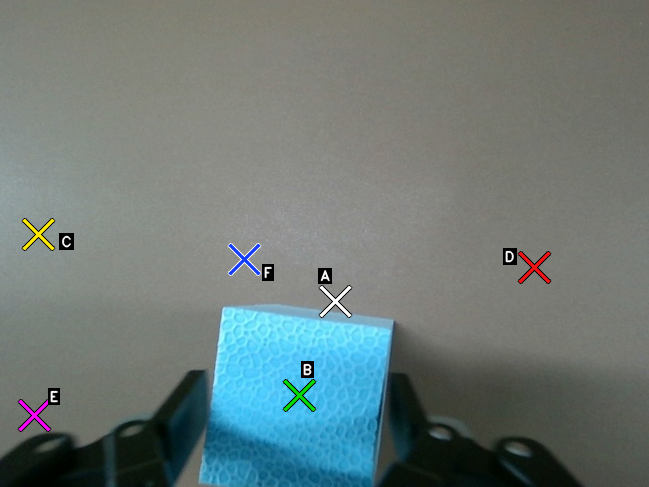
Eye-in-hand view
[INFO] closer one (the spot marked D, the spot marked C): the spot marked D
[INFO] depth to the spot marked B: 13.4 cm
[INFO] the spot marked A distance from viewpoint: 19.5 cm
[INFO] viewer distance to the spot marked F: 20.7 cm
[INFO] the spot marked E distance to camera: 21.6 cm
